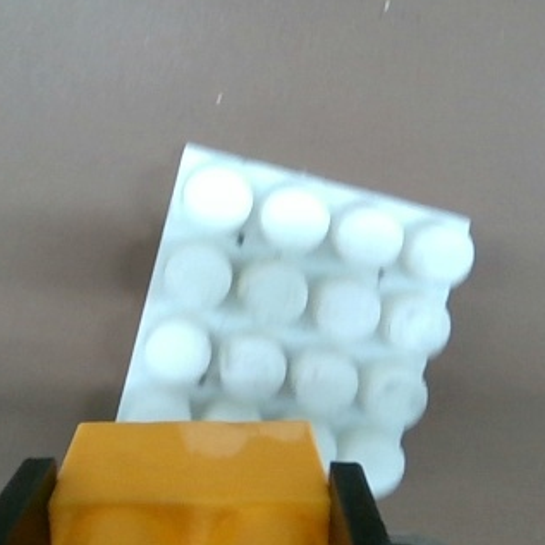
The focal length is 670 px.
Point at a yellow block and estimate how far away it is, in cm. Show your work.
Location: (177, 520)
Opposite edges: (52, 532), (325, 532)
Size in the image = 325 - 52 = 273 px
Real size ~ 5.9 cm
Distance from the camera = focal length * real size / size in the image = 670 * 5.9 / 273 = 14.5 cm
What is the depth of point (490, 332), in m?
0.305
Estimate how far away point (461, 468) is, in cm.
31.7
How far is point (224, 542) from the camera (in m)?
0.140
